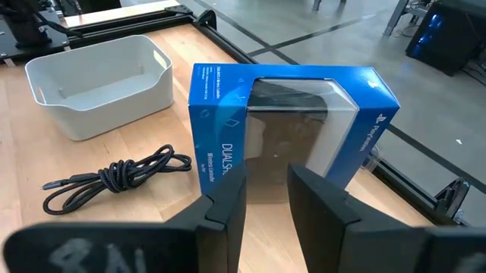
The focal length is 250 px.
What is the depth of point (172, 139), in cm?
40.0
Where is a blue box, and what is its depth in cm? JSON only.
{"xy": [218, 114], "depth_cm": 20.5}
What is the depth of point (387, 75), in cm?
223.2
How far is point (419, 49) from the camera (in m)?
2.488
